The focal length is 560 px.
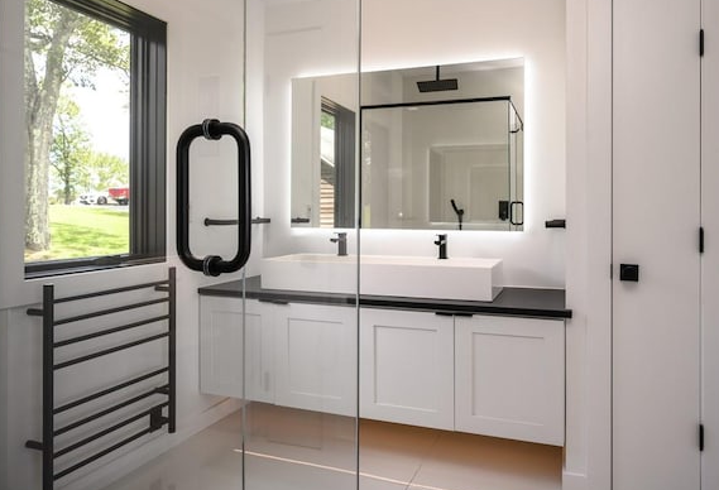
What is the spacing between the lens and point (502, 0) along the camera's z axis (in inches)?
121

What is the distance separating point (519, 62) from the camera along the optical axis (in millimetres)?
3044

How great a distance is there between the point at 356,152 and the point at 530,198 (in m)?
1.80

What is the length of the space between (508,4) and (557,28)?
1.00ft

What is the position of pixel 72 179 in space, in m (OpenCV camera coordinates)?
(-0.73, -0.16, 1.40)

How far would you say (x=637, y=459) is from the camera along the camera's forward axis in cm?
242

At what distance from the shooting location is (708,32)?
7.40 feet

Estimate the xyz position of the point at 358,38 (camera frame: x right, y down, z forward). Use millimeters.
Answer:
(-3, -521, 1396)

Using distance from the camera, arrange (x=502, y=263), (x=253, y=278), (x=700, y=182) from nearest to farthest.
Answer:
(x=253, y=278) < (x=700, y=182) < (x=502, y=263)

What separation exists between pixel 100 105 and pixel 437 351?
186cm

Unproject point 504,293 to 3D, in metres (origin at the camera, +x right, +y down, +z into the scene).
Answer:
(0.76, 0.25, 2.92)

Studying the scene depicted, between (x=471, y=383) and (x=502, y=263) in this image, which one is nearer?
(x=471, y=383)

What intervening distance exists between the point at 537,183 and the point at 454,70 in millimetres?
805

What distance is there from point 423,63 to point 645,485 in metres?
2.41

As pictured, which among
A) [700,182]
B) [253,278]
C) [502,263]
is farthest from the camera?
[502,263]

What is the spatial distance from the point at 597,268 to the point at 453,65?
1.44m

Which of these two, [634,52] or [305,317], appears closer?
[305,317]

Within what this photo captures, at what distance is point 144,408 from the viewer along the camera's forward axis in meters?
1.32

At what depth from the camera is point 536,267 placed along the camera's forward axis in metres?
3.07

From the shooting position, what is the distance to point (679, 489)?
2.37m

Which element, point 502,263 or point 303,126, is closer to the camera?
point 303,126

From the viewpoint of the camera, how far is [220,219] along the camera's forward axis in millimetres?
1190

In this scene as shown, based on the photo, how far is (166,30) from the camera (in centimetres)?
122
